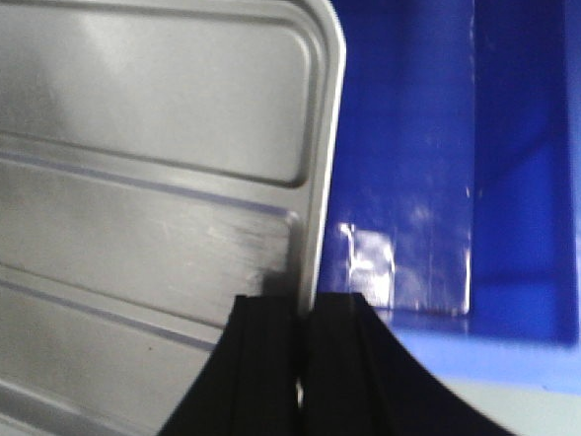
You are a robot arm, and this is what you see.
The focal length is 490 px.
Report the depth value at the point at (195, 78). 13.0 cm
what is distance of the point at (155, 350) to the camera 13.9 cm
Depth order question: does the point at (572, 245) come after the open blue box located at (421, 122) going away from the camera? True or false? false
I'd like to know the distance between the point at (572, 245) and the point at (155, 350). 15.4 cm
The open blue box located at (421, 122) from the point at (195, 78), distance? 29.8 cm
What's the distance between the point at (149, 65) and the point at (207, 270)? 5.9 cm
